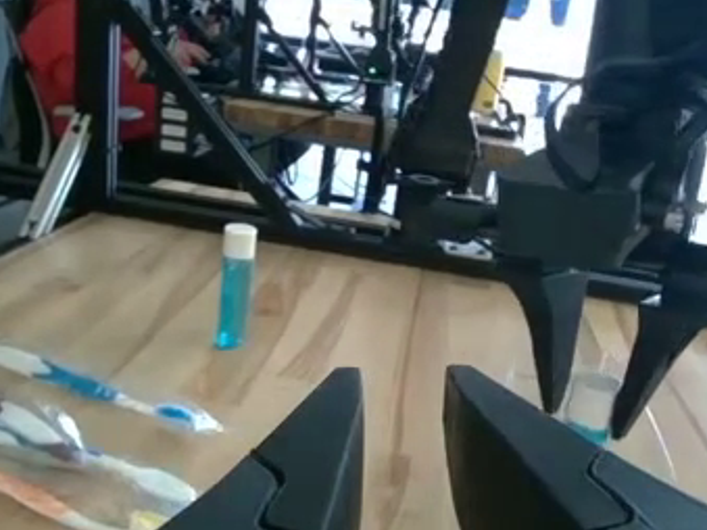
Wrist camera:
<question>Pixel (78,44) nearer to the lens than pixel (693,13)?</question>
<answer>no</answer>
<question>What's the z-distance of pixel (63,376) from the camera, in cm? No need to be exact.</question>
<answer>Judging by eye, pixel (63,376) is 43 cm from the camera.</answer>
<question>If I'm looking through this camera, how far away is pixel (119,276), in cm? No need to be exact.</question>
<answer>The distance between the lens and pixel (119,276) is 60 cm.</answer>
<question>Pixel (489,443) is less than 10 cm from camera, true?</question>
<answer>yes</answer>
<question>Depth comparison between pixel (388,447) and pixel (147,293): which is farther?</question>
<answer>As for pixel (388,447) and pixel (147,293), the farther away is pixel (147,293).</answer>
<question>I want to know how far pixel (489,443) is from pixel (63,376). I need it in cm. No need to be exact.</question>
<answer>Going straight from pixel (489,443) to pixel (63,376) covers 40 cm.</answer>
